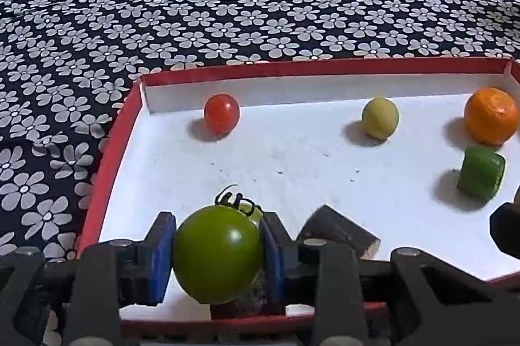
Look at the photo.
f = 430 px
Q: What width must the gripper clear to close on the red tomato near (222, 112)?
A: I'd estimate 2.5 centimeters.
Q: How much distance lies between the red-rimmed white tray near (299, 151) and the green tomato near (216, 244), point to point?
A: I get 16.9 centimeters.
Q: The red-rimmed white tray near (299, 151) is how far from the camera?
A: Maybe 28.9 centimeters.
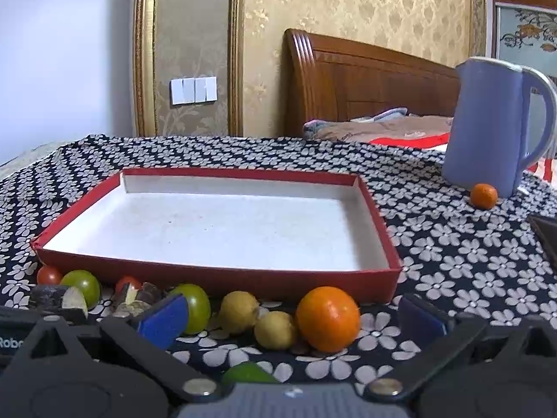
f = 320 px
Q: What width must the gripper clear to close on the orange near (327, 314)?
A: I'd estimate 4.2 centimeters.
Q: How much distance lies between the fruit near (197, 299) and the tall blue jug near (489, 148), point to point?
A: I get 49.1 centimeters.
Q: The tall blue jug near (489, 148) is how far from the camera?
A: Maybe 44.7 centimeters.
